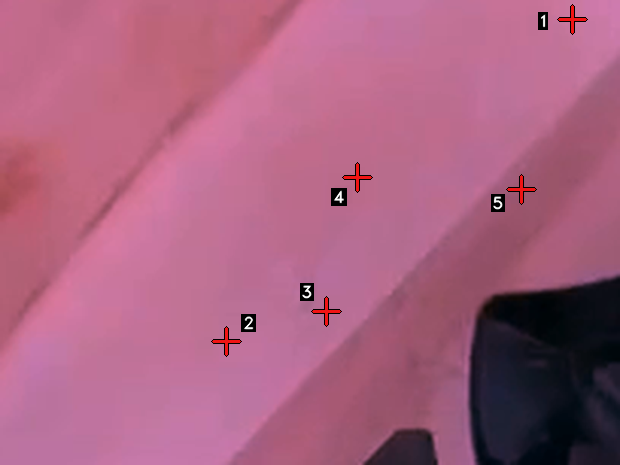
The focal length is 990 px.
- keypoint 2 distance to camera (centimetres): 17.9
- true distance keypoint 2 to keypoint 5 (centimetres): 5.9
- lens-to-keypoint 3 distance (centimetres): 17.5
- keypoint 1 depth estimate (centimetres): 15.8
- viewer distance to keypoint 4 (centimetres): 16.9
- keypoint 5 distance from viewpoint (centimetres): 16.5
